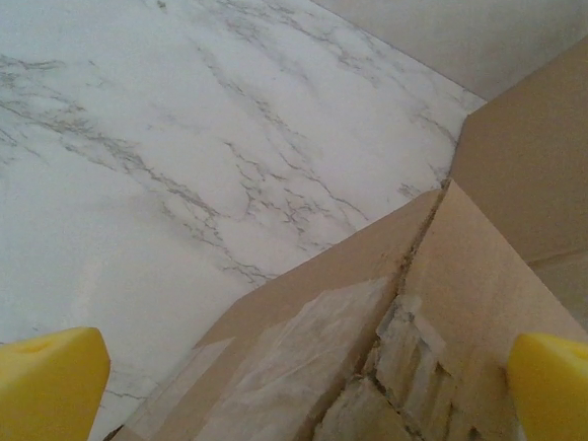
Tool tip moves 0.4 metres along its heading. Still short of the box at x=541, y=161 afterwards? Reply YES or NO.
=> NO
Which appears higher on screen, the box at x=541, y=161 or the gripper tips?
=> the box at x=541, y=161
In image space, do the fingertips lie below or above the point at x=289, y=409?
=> above
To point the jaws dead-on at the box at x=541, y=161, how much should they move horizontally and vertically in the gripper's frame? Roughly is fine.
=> 7 inches to the right, then 1 inch down
